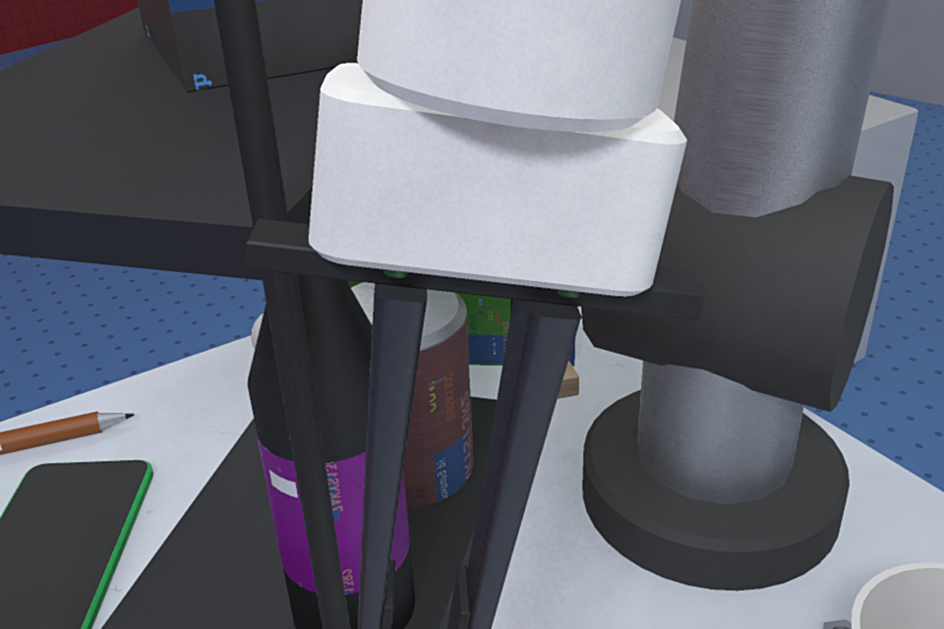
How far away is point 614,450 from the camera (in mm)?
524

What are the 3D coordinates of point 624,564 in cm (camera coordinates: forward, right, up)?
(49.9, 8.1, -13.2)

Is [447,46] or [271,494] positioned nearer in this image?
[447,46]

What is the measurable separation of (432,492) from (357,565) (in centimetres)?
10.6

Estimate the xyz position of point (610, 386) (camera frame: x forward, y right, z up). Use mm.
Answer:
(634, 93, -49)

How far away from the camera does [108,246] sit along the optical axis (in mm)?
248

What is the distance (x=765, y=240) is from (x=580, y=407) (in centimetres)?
23.7

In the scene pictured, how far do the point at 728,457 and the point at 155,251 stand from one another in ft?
1.047

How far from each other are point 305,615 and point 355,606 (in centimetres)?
2.7

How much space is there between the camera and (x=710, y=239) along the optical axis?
1.362 ft

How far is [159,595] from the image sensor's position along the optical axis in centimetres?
47.3

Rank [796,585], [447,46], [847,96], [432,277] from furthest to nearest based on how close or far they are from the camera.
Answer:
[796,585]
[847,96]
[432,277]
[447,46]

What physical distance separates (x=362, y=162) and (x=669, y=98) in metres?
1.473

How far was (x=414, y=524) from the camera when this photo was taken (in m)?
0.509

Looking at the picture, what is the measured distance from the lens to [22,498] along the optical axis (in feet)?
1.796

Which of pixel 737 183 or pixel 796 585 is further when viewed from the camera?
pixel 796 585

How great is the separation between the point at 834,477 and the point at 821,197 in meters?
0.170

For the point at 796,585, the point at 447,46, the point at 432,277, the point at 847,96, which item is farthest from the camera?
the point at 796,585

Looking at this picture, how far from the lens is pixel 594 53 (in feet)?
0.500

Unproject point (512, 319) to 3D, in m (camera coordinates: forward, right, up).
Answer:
(0.208, 0.009, -0.001)

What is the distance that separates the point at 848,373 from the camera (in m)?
0.464

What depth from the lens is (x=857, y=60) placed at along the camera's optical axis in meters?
0.395
